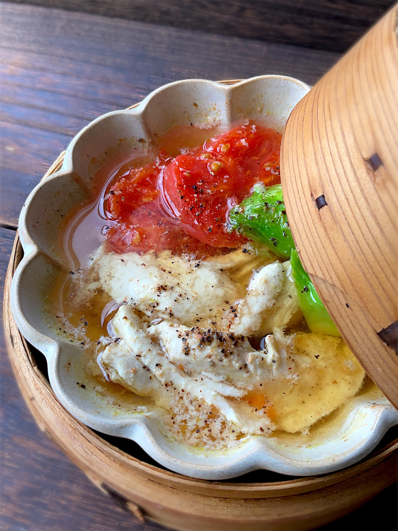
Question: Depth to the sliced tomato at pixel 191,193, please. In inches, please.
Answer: 8.3 in

